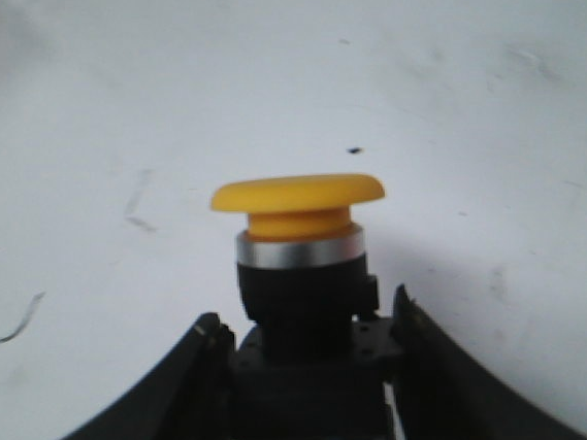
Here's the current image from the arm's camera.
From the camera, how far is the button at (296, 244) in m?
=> 0.098 meters
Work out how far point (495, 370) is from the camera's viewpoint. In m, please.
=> 0.215 meters
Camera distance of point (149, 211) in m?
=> 0.262 meters
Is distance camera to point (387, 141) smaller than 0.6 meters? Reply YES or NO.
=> YES
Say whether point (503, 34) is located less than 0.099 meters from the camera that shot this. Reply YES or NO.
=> NO
